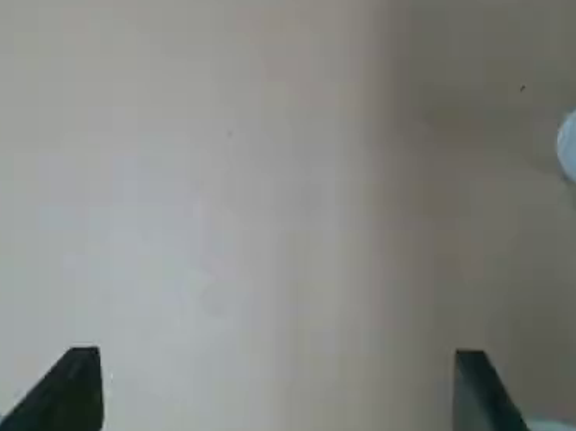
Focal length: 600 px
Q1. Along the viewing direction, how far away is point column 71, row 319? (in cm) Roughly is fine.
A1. 63 cm.

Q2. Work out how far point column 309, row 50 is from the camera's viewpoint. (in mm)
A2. 583 mm.

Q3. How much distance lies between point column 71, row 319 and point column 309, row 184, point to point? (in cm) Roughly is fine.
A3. 28 cm.

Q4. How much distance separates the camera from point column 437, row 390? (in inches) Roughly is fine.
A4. 25 in.

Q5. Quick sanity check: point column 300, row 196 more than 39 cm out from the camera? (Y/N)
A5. Y.

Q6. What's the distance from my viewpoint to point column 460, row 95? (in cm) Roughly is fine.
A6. 59 cm.

